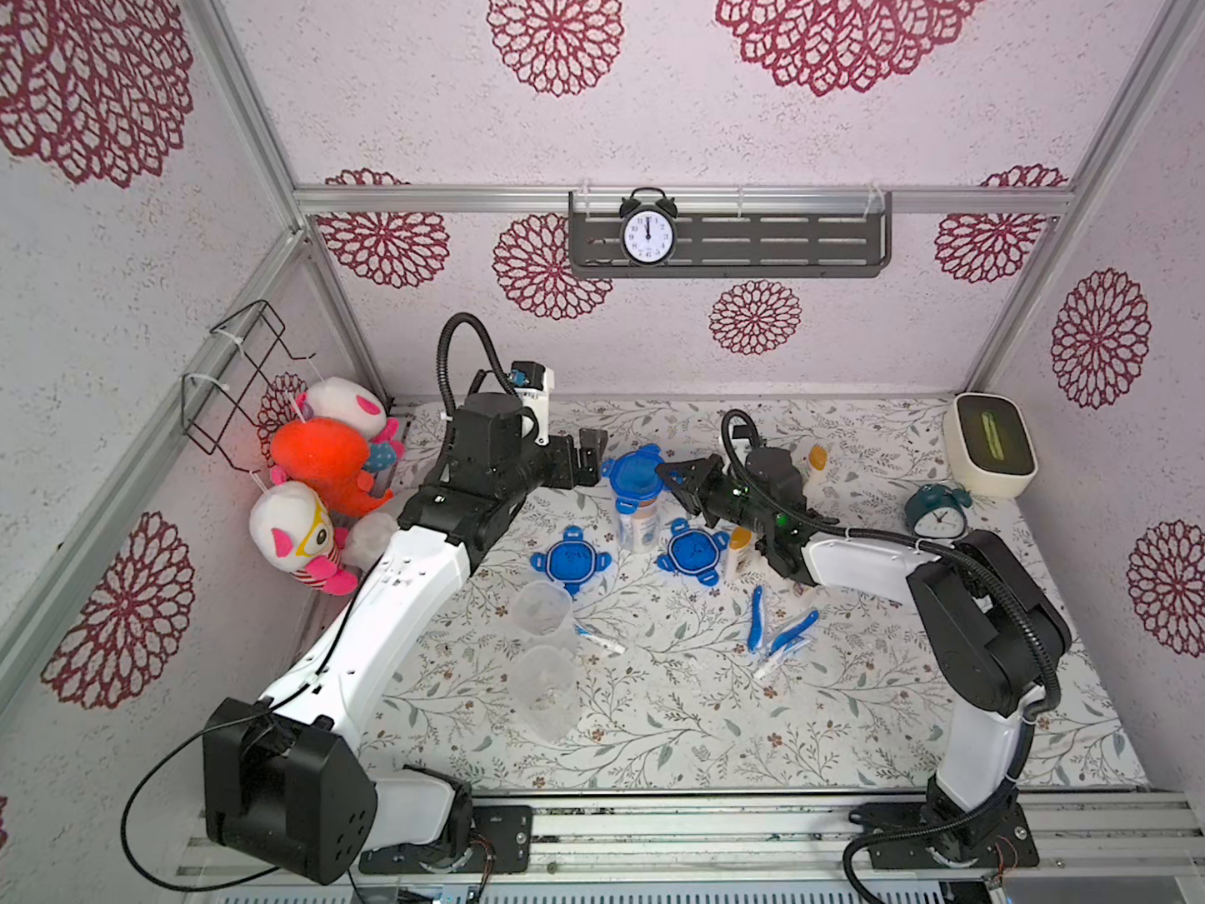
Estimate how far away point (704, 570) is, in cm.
99.4
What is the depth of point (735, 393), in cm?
128.0
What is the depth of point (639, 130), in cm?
88.9
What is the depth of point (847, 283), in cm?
109.5
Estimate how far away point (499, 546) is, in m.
1.030
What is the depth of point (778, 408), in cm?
123.6
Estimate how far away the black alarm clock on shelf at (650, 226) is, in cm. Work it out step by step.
Opposite edges: (650, 187), (650, 266)
Actual size ≈ 12.1 cm
Size in pixels = 266 − 187 = 79 px
Focal length ≈ 620 px
Depth = focal length × actual size ÷ size in pixels = 620 × 12.1 ÷ 79 = 95.0 cm
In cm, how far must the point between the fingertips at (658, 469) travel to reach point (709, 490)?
10.6
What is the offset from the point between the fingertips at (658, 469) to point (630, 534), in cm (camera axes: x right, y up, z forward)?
-4.3, -10.3, 6.9
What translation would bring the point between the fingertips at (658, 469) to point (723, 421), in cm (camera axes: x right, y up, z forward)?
8.1, 6.4, -11.3
